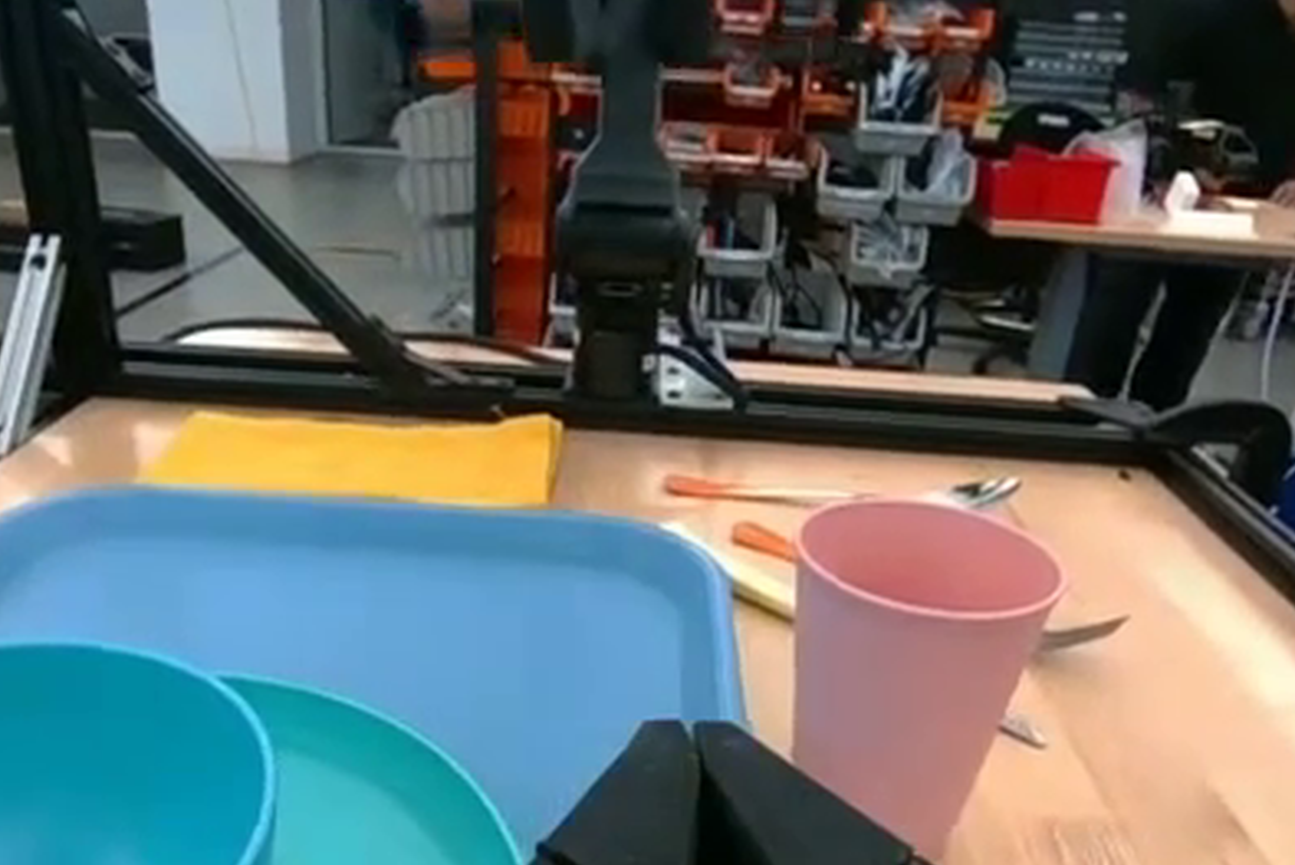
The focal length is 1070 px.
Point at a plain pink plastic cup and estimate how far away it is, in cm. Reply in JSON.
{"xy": [958, 626], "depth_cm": 29.7}
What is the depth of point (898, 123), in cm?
201.4
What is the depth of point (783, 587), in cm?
52.0
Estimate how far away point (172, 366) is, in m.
0.73
